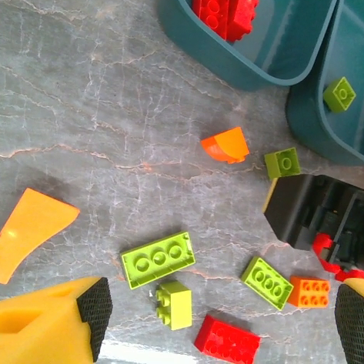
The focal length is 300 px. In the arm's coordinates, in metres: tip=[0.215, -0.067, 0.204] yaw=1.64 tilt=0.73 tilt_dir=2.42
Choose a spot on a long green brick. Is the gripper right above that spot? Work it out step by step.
Long green brick: pixel (158, 258)
Where the gripper would land: (103, 229)
Gap right in the image ≈ 0.046 m
Gap up in the image ≈ -0.029 m
Image right, in the arm's axes = (cos(yaw), sin(yaw)) = (cos(1.64), sin(1.64)) = (-0.069, 0.998)
Image up, in the arm's axes = (-sin(yaw), cos(yaw)) = (-0.998, -0.069)
Move = gap right × image right + gap up × image up = 0.046 × (-0.069, 0.998) + (-0.029) × (-0.998, -0.069) = (0.026, 0.048) m
New position = tip + move = (0.215, -0.067) + (0.026, 0.048) = (0.241, -0.019) m
Distance to move = √(0.026² + 0.048²) = 0.055 m
Lined up (within 0.02 m)? 0.055 ≥ 0.02, so no
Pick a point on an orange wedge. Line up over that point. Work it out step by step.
Orange wedge: pixel (25, 231)
Where the gripper would land: (103, 229)
Gap right in the image ≈ -0.058 m
Gap up in the image ≈ 0.006 m
Image right, in the arm's axes = (cos(yaw), sin(yaw)) = (cos(1.64), sin(1.64)) = (-0.069, 0.998)
Image up, in the arm's axes = (-sin(yaw), cos(yaw)) = (-0.998, -0.069)
Move = gap right × image right + gap up × image up = -0.058 × (-0.069, 0.998) + 0.006 × (-0.998, -0.069) = (-0.002, -0.058) m
New position = tip + move = (0.215, -0.067) + (-0.002, -0.058) = (0.213, -0.125) m
Distance to move = √((-0.002)² + (-0.058)²) = 0.058 m
Lined up to begin with (within 0.02 m)? 0.058 ≥ 0.02, so no
